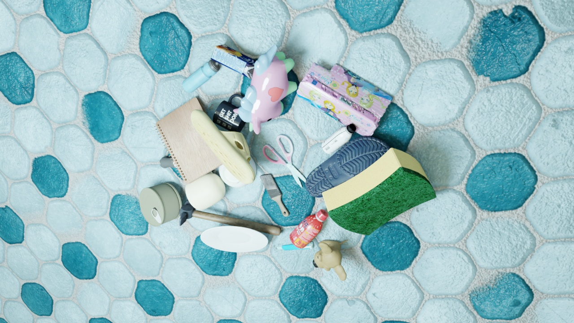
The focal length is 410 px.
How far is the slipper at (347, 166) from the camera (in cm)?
112.4
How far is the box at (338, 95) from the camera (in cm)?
108.9
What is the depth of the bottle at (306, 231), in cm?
123.3
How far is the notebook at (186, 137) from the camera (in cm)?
122.3
